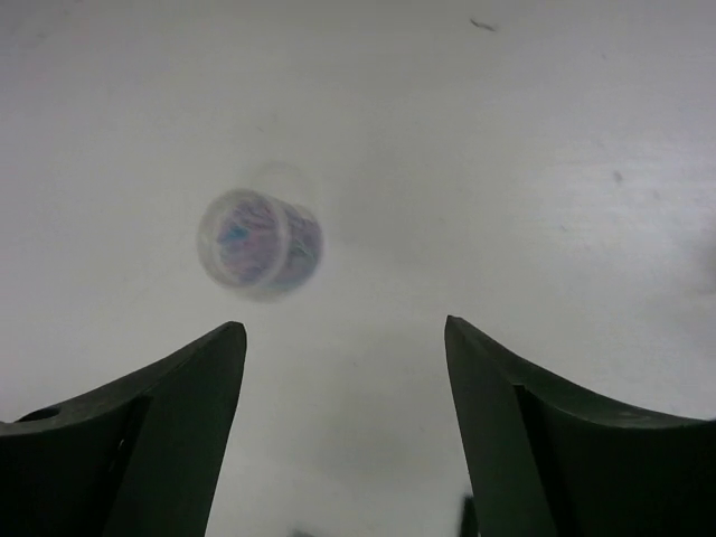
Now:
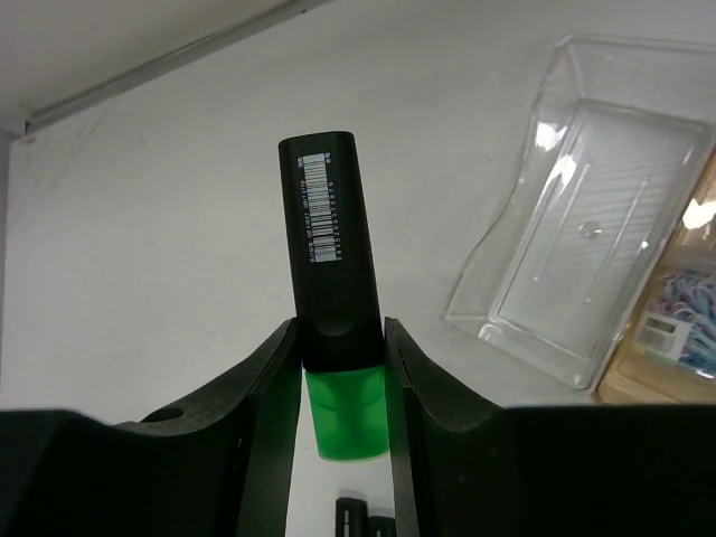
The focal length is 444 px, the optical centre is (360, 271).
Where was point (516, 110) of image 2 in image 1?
out of view
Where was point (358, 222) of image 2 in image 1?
moved
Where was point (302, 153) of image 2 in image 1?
moved
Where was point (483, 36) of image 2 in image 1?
out of view
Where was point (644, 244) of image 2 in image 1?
out of view
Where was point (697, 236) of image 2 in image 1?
out of view
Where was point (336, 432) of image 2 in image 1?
moved
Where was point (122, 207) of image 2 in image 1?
[152, 76]
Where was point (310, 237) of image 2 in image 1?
moved
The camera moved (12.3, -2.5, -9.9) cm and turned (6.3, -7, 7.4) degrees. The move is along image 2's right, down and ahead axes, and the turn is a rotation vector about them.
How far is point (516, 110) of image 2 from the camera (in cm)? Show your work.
In image 1: out of view, so can't triangulate
Depth ≈ 28.8 cm
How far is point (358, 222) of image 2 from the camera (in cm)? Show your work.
In image 1: it moved, so can't triangulate
Depth ≈ 13.4 cm
